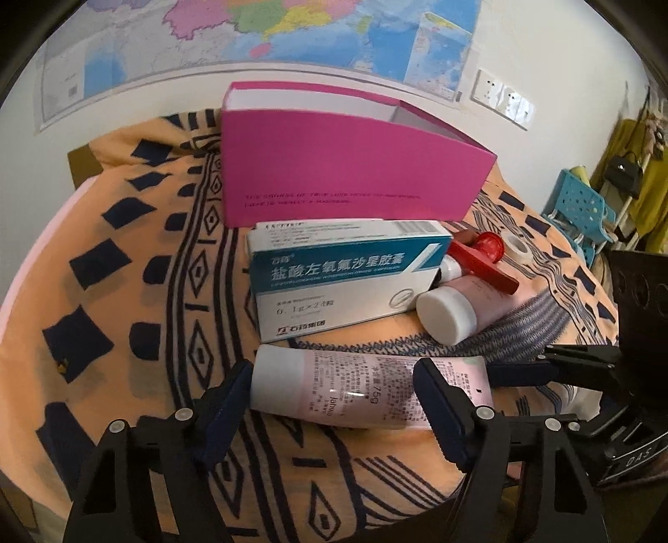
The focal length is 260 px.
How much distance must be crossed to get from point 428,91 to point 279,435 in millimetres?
594

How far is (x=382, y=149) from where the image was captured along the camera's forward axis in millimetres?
192

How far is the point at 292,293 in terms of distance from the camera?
0.413ft

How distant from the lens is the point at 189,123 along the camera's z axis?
0.296 m

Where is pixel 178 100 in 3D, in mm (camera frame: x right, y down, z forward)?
(-269, -334, 286)

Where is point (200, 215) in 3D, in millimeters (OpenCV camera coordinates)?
(-130, -75, 216)

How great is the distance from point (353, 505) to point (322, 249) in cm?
12.5

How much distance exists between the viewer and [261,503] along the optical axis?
87mm

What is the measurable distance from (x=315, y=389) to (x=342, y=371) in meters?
0.015

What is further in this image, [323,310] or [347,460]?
[323,310]

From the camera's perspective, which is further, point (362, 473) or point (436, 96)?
point (436, 96)

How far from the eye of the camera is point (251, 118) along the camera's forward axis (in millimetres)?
141

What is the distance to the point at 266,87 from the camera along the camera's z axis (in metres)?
0.282

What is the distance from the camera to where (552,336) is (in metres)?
0.194

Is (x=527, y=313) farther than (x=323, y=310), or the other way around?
(x=527, y=313)

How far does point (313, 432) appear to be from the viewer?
4.52 inches

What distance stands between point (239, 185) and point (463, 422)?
0.207 metres

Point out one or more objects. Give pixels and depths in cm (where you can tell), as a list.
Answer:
- red spray bottle (480,259): 18.3 cm
- open magenta box (347,167): 19.9 cm
- orange patterned cloth (125,293): 14.3 cm
- blue chair (580,209)
- pale pink tube (368,393): 10.9 cm
- larger pink tube (476,305): 15.9 cm
